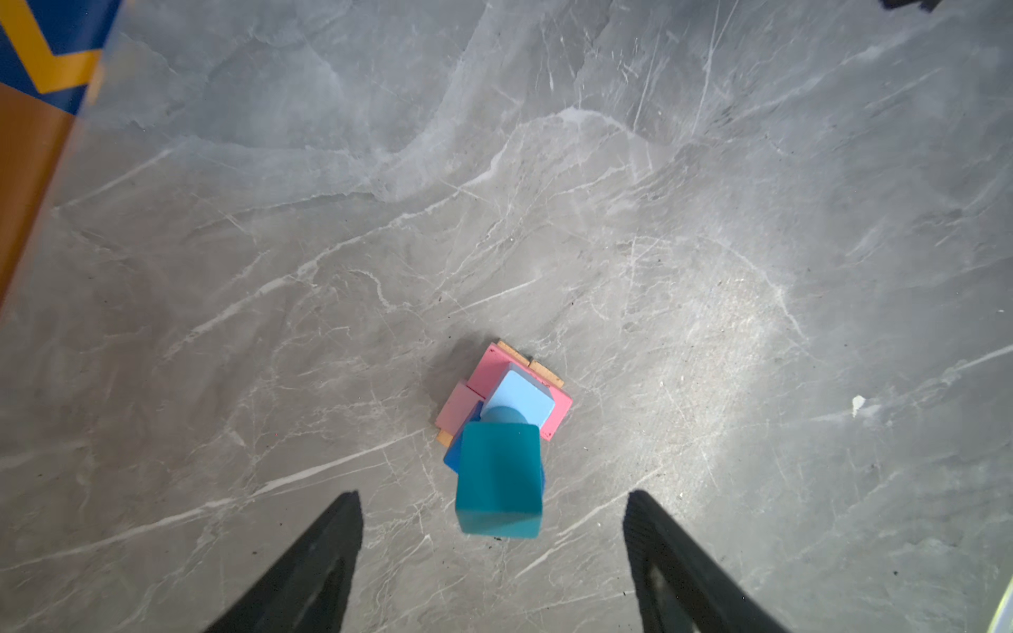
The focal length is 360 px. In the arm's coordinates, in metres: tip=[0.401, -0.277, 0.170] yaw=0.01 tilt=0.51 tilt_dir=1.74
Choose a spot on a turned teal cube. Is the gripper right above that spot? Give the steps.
Turned teal cube: at (499, 481)
Spot straight below the gripper: (500, 453)
Gap right in the picture ~ 0.000 m
Gap up in the picture ~ -0.008 m
Picture right, in the arm's axes = (cos(yaw), sin(yaw)) = (cos(0.01), sin(0.01)) = (1.000, 0.010)
Picture up, in the arm's axes = (-sin(yaw), cos(yaw)) = (-0.010, 1.000)
Move = gap right * picture right + gap up * picture up = 0.000 * (1.000, 0.010) + (-0.008) * (-0.010, 1.000) = (0.000, -0.008) m
Goal = tip + move = (0.401, -0.277) + (0.000, -0.008) = (0.401, -0.285) m
Length of the move = sqrt(0.000**2 + (-0.008)**2) = 0.008 m
Lined up (within 0.02 m)? 0.008 < 0.02, so yes
